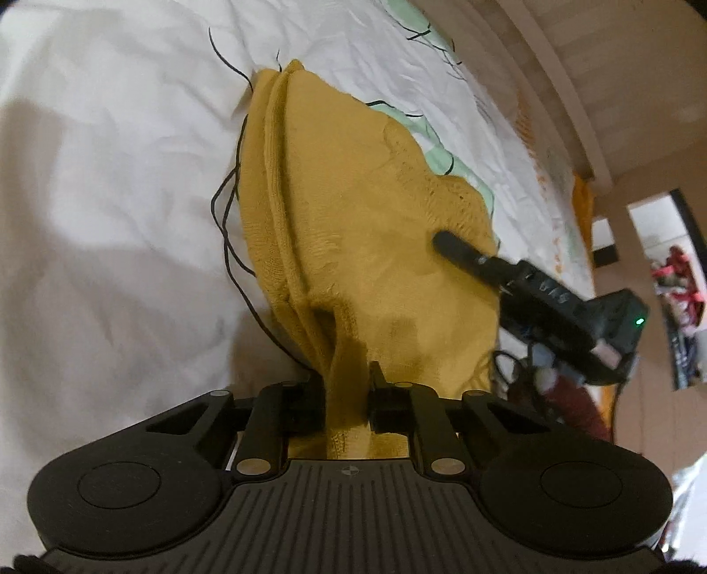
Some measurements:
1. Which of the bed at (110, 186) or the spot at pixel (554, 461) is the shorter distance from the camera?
spot at pixel (554, 461)
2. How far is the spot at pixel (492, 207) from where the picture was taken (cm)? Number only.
31.3
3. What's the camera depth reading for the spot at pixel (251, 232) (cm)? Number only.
12.9
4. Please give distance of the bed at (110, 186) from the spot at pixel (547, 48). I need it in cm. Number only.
103.6
